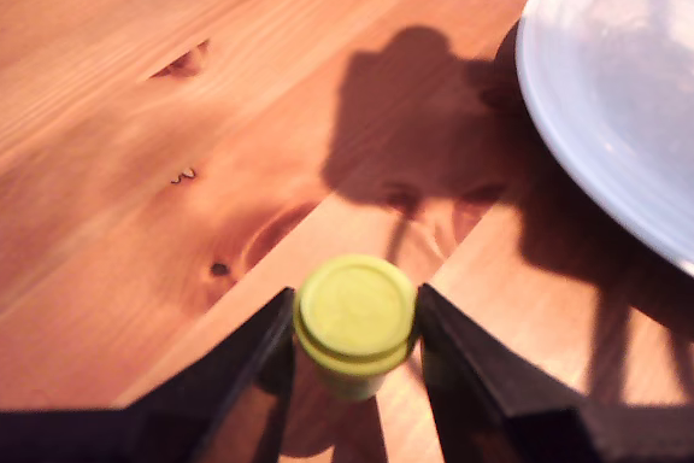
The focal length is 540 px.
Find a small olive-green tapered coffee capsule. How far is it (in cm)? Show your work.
Position in the image: (353, 323)
Opposite edges: (309, 274), (400, 364)
Span in the image = √((400 − 309)² + (364 − 274)²) = 128 px
Actual span ≈ 2.8 cm
Distance from the camera = focal length × actual span / span in the image = 540 × 2.8 / 128 = 11.8 cm
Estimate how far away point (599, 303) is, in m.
0.180
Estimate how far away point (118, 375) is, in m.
0.161
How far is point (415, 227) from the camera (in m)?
0.193
